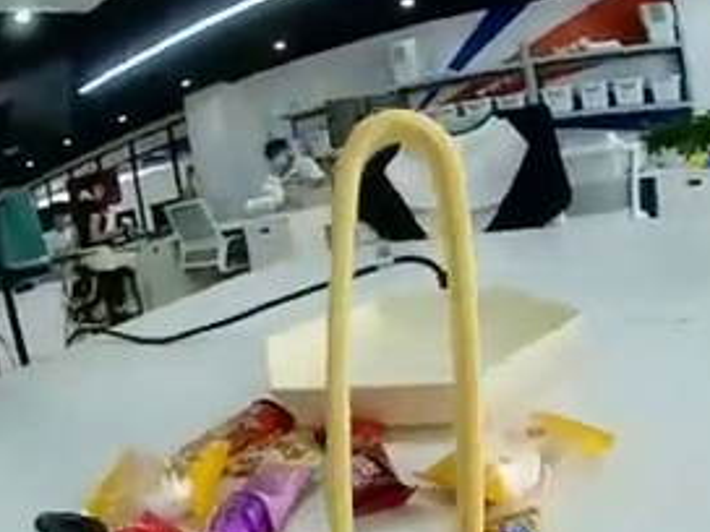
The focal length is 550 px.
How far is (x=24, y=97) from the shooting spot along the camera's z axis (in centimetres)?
170.2

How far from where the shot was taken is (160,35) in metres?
4.382

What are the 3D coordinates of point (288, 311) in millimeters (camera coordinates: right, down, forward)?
(-79, 54, 651)

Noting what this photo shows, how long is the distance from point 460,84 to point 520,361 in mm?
5140

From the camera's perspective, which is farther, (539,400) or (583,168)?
(583,168)

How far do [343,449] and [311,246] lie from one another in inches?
140.51

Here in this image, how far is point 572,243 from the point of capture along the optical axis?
0.777m

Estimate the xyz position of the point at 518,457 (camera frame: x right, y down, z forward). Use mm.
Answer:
(65, 77, 205)

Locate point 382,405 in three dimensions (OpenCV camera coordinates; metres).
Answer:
(0.014, 0.071, 0.275)

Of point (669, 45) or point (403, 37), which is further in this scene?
point (403, 37)

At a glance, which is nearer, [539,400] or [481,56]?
[539,400]

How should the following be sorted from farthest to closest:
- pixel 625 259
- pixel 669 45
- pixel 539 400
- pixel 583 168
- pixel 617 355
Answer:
pixel 669 45, pixel 583 168, pixel 625 259, pixel 617 355, pixel 539 400

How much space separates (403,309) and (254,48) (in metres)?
5.384

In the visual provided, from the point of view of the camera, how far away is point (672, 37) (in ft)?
12.694

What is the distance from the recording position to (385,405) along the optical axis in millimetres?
275

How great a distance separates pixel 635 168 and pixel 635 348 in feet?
6.936

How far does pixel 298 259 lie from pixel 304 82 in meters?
4.637

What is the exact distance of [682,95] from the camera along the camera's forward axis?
390.7cm

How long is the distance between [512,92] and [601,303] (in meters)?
4.764

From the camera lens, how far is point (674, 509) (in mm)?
164

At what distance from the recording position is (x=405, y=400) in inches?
10.61

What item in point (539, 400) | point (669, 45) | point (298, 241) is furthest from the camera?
point (669, 45)

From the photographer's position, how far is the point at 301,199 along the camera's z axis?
4566 mm
